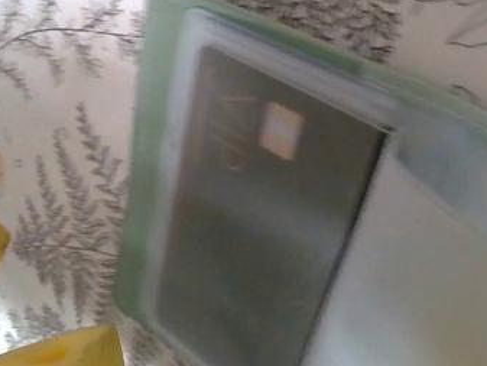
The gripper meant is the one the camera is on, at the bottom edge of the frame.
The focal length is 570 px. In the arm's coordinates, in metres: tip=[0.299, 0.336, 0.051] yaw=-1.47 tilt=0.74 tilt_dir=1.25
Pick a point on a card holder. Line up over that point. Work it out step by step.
Card holder: pixel (140, 180)
Spot straight below the gripper: (359, 299)
Gap right in the image ≈ -0.074 m
Gap up in the image ≈ 0.013 m
Image right, in the arm's axes = (cos(yaw), sin(yaw)) = (cos(-1.47), sin(-1.47)) = (0.101, -0.995)
Image up, in the arm's axes = (-sin(yaw), cos(yaw)) = (0.995, 0.101)
Move = gap right × image right + gap up × image up = -0.074 × (0.101, -0.995) + 0.013 × (0.995, 0.101) = (0.005, 0.075) m
New position = tip + move = (0.299, 0.336) + (0.005, 0.075) = (0.304, 0.411) m
Length of the move = √(0.005² + 0.075²) = 0.075 m
Lined up before moving (within 0.02 m)? 0.075 ≥ 0.02, so no
